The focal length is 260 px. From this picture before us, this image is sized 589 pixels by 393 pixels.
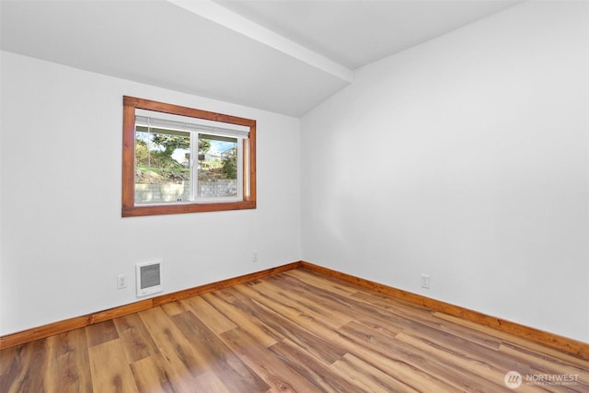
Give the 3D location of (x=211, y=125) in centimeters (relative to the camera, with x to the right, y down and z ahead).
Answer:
(-94, -80, 287)

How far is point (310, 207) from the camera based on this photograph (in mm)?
3582

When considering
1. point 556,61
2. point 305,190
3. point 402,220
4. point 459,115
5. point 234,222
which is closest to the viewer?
point 556,61

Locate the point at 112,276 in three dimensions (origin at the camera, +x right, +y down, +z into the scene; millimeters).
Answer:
(-1590, 701, 2232)

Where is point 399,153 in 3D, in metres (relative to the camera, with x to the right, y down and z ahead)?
(1.08, -0.44, 2.60)

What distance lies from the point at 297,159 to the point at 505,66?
2412 mm

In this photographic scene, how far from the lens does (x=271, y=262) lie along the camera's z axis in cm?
340

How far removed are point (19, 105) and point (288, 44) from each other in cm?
216

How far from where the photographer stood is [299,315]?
2.29 metres

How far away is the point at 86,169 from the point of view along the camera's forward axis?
212 centimetres

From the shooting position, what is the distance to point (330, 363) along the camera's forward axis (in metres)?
1.65

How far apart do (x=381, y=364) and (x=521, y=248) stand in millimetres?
1369

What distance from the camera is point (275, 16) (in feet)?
6.79

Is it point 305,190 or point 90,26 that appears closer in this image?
point 90,26

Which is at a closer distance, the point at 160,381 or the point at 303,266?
the point at 160,381

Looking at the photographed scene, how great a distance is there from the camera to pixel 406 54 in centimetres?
253

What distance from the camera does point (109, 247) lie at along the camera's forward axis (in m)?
2.22

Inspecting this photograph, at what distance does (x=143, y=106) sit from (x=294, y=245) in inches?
97.5

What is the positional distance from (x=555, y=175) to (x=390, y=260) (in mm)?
1466

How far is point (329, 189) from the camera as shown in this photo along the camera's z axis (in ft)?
10.9

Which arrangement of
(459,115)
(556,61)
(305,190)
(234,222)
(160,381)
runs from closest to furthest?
(160,381) < (556,61) < (459,115) < (234,222) < (305,190)

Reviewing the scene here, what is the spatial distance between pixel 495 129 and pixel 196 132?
2792 mm
